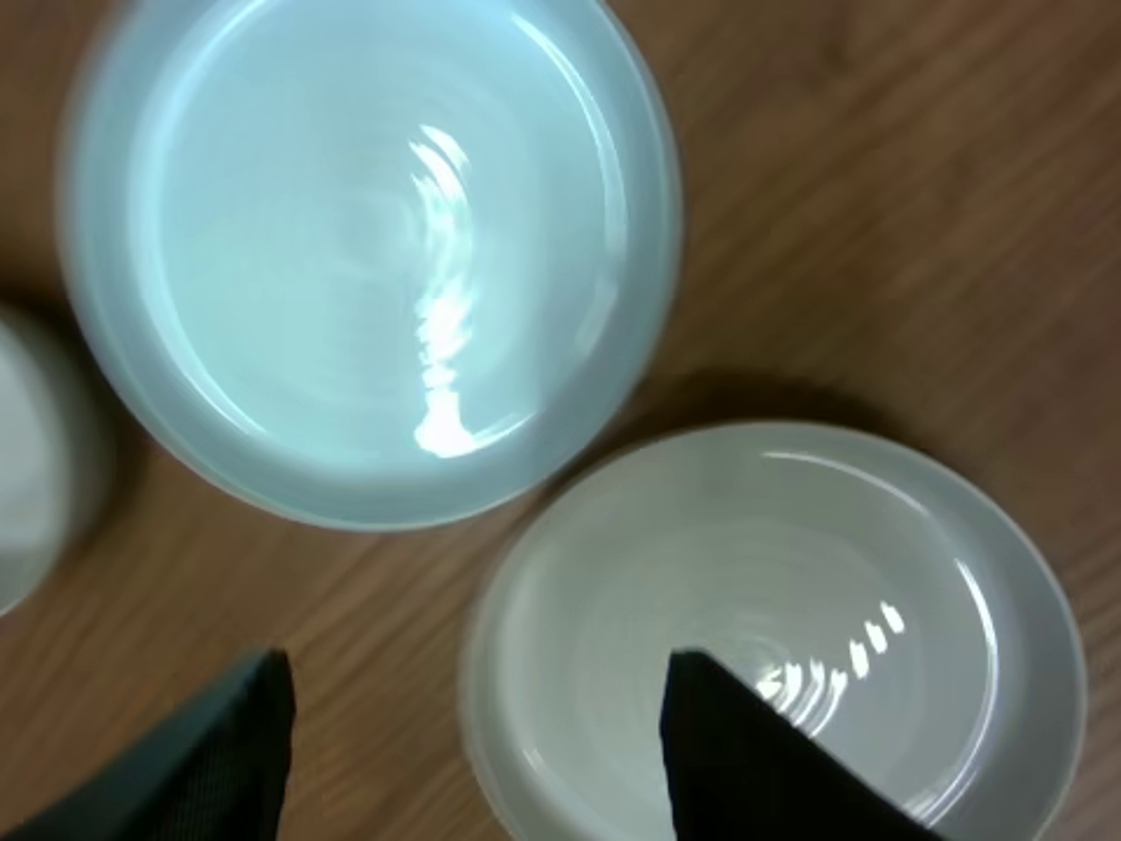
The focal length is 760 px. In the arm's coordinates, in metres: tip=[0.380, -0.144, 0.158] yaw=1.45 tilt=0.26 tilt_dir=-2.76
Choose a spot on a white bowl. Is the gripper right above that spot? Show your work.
White bowl: at (776, 545)
Spot straight below the gripper: (530, 424)
Error right in the picture: about 0.083 m
Error up in the picture: about -0.038 m
Picture right, in the arm's axes = (cos(yaw), sin(yaw)) = (cos(1.45), sin(1.45)) = (0.121, 0.993)
Picture up, in the arm's axes = (-sin(yaw), cos(yaw)) = (-0.993, 0.121)
Move = error right * picture right + error up * picture up = 0.083 * (0.121, 0.993) + (-0.038) * (-0.993, 0.121) = (0.048, 0.078) m
New position = tip + move = (0.380, -0.144) + (0.048, 0.078) = (0.428, -0.066) m
Length of the move = sqrt(0.048^2 + 0.078^2) = 0.092 m
Lined up (within 0.02 m)? 0.092 >= 0.02, so no
